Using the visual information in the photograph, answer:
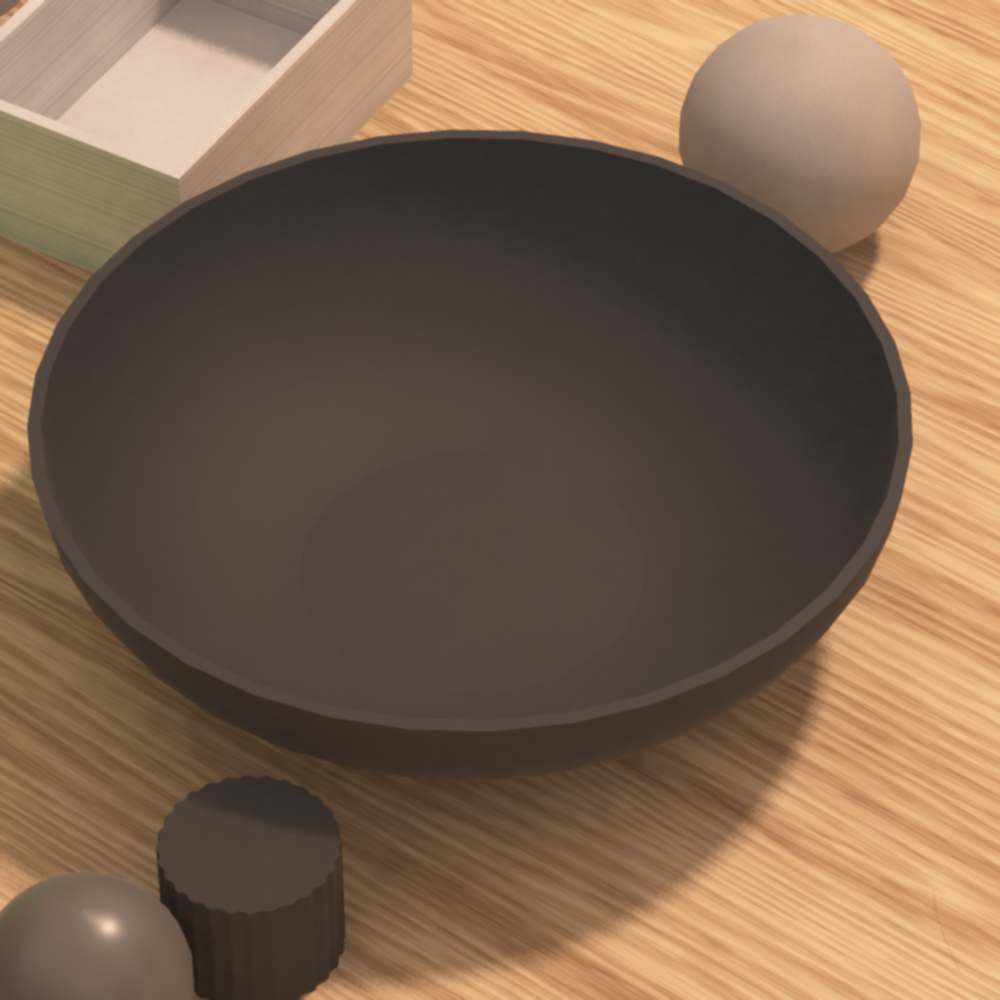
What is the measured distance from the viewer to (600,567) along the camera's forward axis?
99.6 cm

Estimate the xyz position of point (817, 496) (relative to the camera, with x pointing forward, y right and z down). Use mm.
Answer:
(988, 69, -1)

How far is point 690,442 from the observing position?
101.7cm

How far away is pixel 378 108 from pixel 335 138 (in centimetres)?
2.0

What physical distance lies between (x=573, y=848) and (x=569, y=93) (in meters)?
0.249

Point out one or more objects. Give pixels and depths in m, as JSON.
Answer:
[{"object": "ball", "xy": [806, 124], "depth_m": 1.036}]

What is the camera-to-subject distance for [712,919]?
0.928m

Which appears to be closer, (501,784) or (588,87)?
(501,784)

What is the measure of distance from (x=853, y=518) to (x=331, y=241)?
5.67 inches

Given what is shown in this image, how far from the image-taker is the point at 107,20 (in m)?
1.115

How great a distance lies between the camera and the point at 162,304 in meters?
1.012

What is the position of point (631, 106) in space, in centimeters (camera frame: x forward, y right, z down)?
(111.8, 3.2, -9.7)

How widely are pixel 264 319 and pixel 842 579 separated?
16.9 cm

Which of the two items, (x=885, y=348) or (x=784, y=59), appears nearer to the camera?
(x=885, y=348)

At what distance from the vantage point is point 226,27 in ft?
3.729

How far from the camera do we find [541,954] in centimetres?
92.1

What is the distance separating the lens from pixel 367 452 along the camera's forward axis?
1.022 m

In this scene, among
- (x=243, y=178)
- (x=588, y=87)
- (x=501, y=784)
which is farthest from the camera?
(x=588, y=87)
